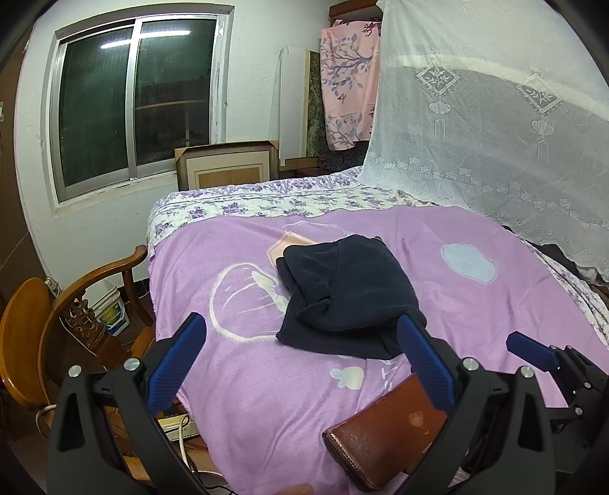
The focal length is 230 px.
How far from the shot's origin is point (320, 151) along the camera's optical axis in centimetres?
156.5

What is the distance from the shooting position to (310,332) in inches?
9.65

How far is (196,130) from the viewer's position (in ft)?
4.00

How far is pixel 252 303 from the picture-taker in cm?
30.6

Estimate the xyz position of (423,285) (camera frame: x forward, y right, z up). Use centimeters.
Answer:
(37.1, 21.4, -6.3)

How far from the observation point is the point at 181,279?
0.34 meters

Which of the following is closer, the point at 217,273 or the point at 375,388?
the point at 375,388

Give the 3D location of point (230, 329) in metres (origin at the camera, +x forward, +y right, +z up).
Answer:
(0.265, -0.085, -0.097)

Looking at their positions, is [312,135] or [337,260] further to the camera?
[312,135]

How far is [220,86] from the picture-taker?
112.2 cm

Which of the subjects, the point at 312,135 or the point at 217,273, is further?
the point at 312,135

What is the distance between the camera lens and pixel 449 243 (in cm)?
51.3

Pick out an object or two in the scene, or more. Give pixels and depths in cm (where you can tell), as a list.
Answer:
- purple bedspread (475, 312): 30.8 cm
- window (133, 99)
- brown leather phone case (385, 430): 15.0 cm
- framed panel (226, 171): 130.2 cm
- wooden chair (72, 316)
- dark navy fleece garment (344, 295): 28.2 cm

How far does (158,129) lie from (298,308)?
55.10 inches

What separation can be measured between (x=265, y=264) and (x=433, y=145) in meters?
0.84

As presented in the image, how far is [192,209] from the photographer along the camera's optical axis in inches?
21.61

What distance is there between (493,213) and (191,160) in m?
1.50

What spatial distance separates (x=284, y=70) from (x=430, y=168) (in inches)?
43.77
